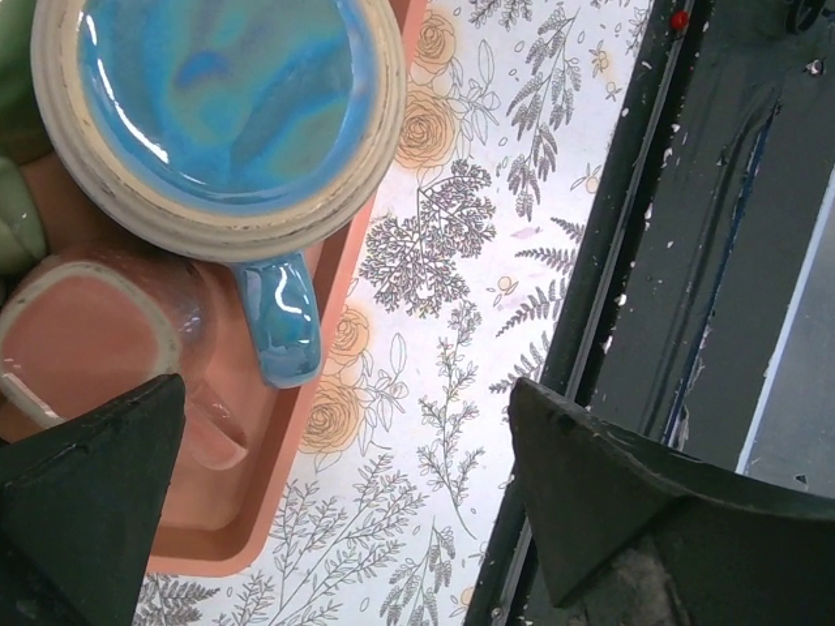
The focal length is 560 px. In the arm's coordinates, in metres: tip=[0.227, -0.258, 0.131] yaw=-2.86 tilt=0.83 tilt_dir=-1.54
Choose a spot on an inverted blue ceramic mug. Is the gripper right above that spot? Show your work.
Inverted blue ceramic mug: at (226, 118)
Going straight down, the gripper lands at: (279, 339)
Offset right in the image ≈ -0.030 m
Offset up in the image ≈ 0.065 m
Image right, in the arm's axes = (cos(yaw), sin(yaw)) = (cos(-2.86), sin(-2.86)) = (-0.961, -0.278)
Image up, in the arm's axes = (-sin(yaw), cos(yaw)) = (0.278, -0.961)
Move = offset right × image right + offset up × image up = -0.030 × (-0.961, -0.278) + 0.065 × (0.278, -0.961) = (0.047, -0.054) m
New position = tip + move = (0.227, -0.258) + (0.047, -0.054) = (0.274, -0.312) m
Distance to move = √(0.047² + (-0.054)²) = 0.072 m
Lined up (within 0.02 m)? 0.072 ≥ 0.02, so no
